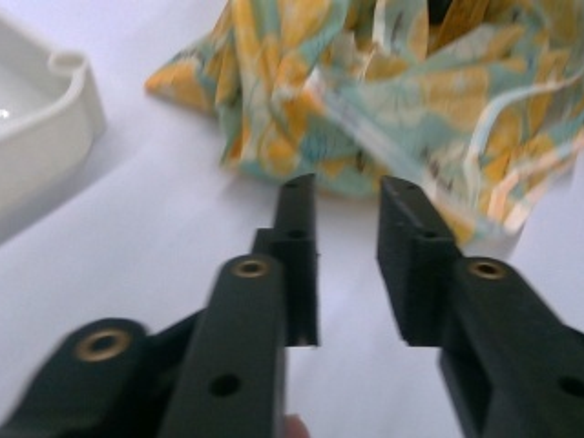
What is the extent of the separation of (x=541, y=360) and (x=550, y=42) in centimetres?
25.2

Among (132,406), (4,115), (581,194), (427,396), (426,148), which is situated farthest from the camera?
(581,194)

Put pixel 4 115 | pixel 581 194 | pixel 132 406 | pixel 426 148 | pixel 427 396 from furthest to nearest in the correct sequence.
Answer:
pixel 581 194, pixel 4 115, pixel 426 148, pixel 427 396, pixel 132 406

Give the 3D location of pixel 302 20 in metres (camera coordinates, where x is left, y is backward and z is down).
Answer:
(-0.005, -0.191, -0.096)

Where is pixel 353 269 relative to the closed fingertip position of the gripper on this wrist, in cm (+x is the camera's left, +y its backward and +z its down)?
(-1.7, -8.3, 2.9)

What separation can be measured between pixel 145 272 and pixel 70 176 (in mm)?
66

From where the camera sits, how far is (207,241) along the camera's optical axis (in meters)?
0.188

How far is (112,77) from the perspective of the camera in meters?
0.242

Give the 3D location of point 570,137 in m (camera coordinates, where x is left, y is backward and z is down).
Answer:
(-0.168, -0.226, -0.049)

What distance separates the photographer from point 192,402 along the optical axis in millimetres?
50

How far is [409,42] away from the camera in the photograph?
0.775ft

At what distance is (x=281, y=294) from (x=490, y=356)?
35mm

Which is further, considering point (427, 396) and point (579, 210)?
point (579, 210)

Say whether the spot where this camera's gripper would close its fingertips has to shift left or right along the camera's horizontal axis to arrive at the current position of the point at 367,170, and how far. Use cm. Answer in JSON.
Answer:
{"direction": "right", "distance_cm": 2.5}

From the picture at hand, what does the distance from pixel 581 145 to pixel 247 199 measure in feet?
0.662

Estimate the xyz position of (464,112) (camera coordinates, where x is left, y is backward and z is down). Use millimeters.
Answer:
(-91, -203, -56)

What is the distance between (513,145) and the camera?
0.738 ft

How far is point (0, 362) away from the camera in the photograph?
0.150m

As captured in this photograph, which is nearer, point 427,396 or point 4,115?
point 427,396

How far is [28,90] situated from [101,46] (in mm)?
57

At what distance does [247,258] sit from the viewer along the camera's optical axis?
8.1 centimetres

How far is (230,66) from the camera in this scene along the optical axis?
7.46 inches

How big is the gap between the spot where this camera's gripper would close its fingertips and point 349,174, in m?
0.087

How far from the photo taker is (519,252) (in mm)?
209

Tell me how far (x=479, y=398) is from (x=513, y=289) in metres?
0.020

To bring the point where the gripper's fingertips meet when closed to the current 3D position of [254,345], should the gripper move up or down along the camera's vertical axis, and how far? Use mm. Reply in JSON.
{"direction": "down", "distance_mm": 23}

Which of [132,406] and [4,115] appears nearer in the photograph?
[132,406]
